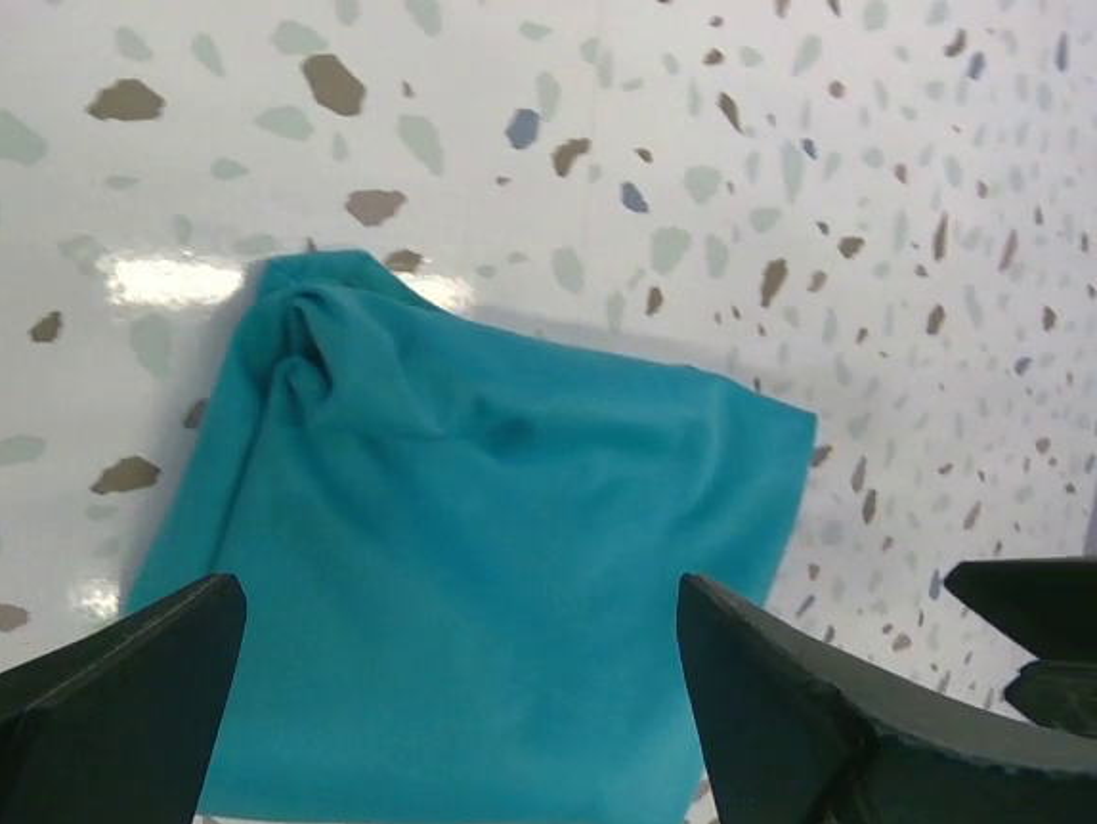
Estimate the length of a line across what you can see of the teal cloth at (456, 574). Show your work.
Actual size: about 17.3 cm
Edges: (371, 823), (537, 340)
Apparent size = sqrt((537 - 371)^2 + (823 - 340)^2) = 511 px
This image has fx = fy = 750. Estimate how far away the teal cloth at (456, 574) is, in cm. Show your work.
Distance from the camera = focal length * actual size / apparent size = 750 * 17.3 / 511 = 25.4 cm
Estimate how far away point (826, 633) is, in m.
0.424
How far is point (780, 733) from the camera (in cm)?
9.6
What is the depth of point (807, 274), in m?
0.360
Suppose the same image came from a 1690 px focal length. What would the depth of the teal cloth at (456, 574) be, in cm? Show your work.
Distance from the camera = focal length * actual size / apparent size = 1690 * 17.3 / 511 = 57.2 cm
